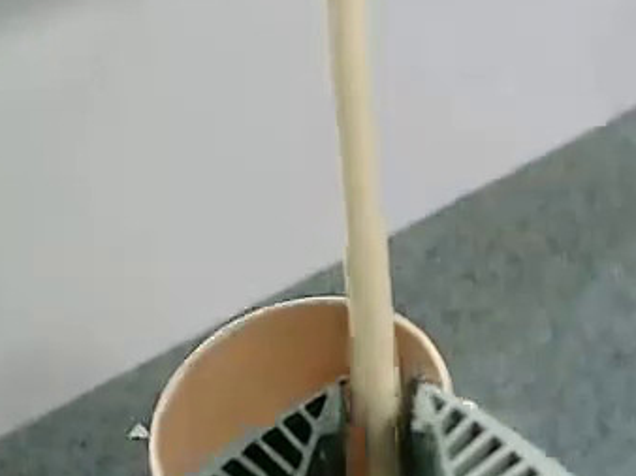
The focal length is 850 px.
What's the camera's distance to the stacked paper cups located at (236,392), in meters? Close to 0.235 meters.
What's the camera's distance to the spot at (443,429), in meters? Close to 0.116 meters.
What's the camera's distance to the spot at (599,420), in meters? Close to 0.390 meters.
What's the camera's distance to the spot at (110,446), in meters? Close to 0.449 meters.
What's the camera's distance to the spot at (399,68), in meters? Close to 0.469 meters.
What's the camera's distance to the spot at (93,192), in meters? Close to 0.426 meters.
